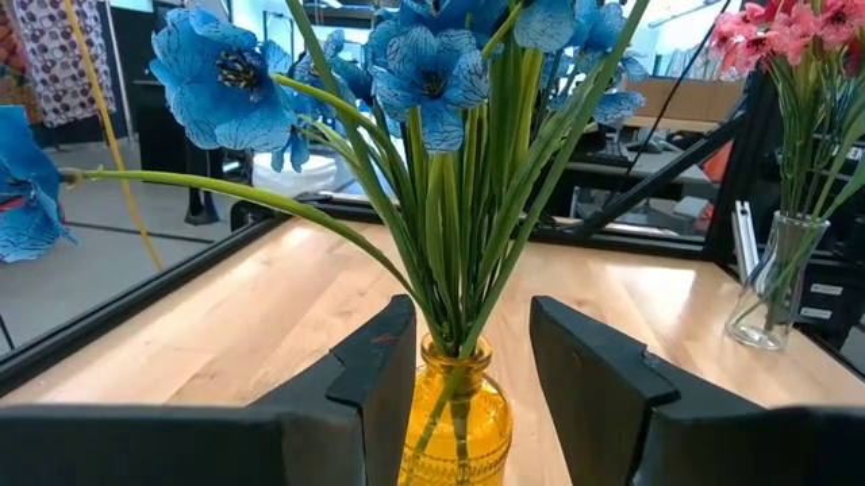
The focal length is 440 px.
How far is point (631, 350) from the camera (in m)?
0.075
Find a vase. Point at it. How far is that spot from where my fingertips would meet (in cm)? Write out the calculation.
Where the fingertips would meet: pixel (476, 324), depth ≈ 11.0 cm
Vase: pixel (764, 315), depth ≈ 46.8 cm
Forward = object depth - fingertip depth = 46.8 - 11.0 = 35.8 cm
Right of the fingertips ≈ 34.4 cm
Down from the fingertips ≈ 5.4 cm
Distance = √(forward² + right² + down²) = √(35.8² + 34.4² + 5.4²) = 49.9 cm
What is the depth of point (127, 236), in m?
2.923
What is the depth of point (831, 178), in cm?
41.0
